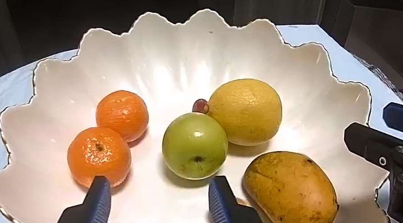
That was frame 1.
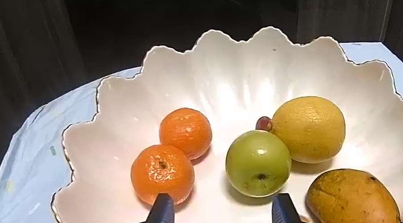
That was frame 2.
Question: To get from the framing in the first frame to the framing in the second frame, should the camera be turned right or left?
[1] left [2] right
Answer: 1

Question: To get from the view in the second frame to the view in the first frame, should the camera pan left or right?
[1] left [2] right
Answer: 2

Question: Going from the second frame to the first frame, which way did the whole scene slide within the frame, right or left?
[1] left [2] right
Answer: 1

